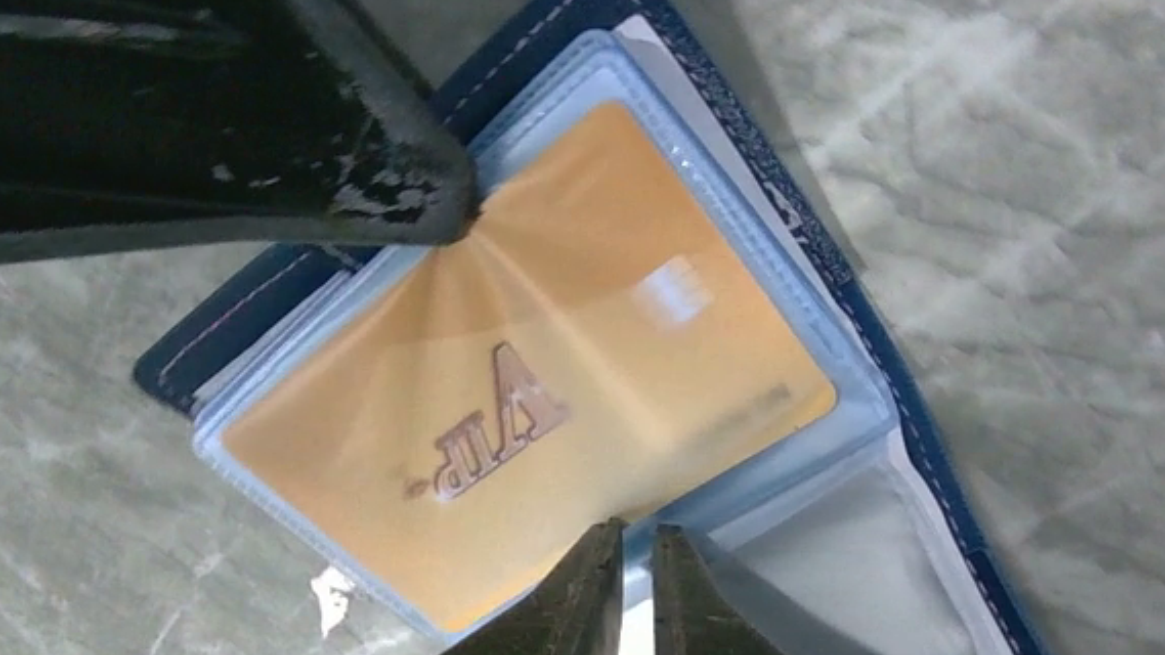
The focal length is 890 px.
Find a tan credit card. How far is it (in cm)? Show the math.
Position in the image: (578, 365)
Edge pixels: (418, 267), (611, 516)
Size in pixels = sqrt((611 - 418)^2 + (516 - 267)^2) = 315 px
Physical size: about 5.0 cm
Depth = focal length * physical size / size in pixels = 890 * 5.0 / 315 = 14.1 cm
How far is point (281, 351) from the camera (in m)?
0.148
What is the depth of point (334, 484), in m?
0.152
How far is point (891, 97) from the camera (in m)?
0.122
